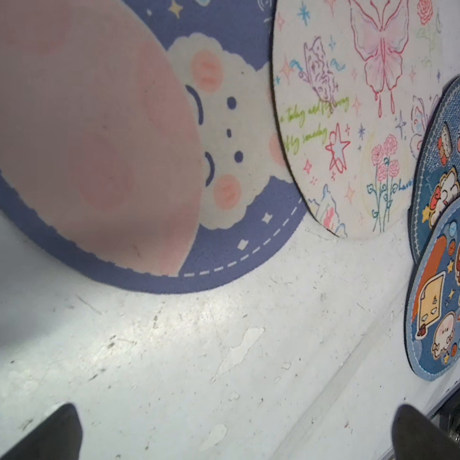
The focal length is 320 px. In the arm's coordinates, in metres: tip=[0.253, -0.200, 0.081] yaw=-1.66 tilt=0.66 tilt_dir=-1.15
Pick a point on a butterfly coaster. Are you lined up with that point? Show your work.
Butterfly coaster: at (356, 64)
Spot straight below the gripper: (167, 340)
Error right in the picture ≈ 0.120 m
Error up in the picture ≈ 0.132 m
Picture right, in the arm's axes = (cos(yaw), sin(yaw)) = (cos(-1.66), sin(-1.66)) = (-0.089, -0.996)
Picture up, in the arm's axes = (-sin(yaw), cos(yaw)) = (0.996, -0.089)
Move = error right × picture right + error up × picture up = 0.120 × (-0.089, -0.996) + 0.132 × (0.996, -0.089) = (0.121, -0.131) m
Target = tip + move = (0.253, -0.200) + (0.121, -0.131) = (0.374, -0.331) m
Distance to move = √(0.121² + (-0.131)²) = 0.178 m
Lined up (within 0.02 m)? 0.178 ≥ 0.02, so no
